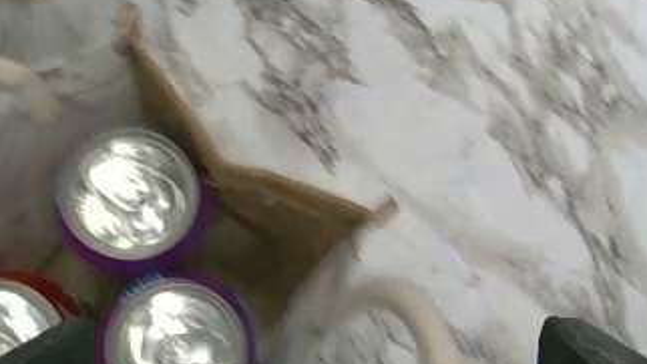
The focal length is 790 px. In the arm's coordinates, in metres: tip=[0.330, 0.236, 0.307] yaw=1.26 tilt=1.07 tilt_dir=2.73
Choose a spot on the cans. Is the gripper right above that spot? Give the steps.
Cans: at (175, 346)
Where the gripper would land: (251, 356)
Offset right in the image ≈ -0.031 m
Offset up in the image ≈ 0.004 m
Image right, in the arm's axes = (cos(yaw), sin(yaw)) = (cos(1.26), sin(1.26)) = (0.306, 0.952)
Image up, in the arm's axes = (-sin(yaw), cos(yaw)) = (-0.952, 0.306)
Move = offset right · image right + offset up · image up = -0.031 · (0.306, 0.952) + 0.004 · (-0.952, 0.306) = (-0.013, -0.028) m
New position = tip + move = (0.330, 0.236) + (-0.013, -0.028) = (0.317, 0.208) m
Length of the move = √((-0.013)² + (-0.028)²) = 0.031 m
Lined up (within 0.02 m)? 0.031 ≥ 0.02, so no
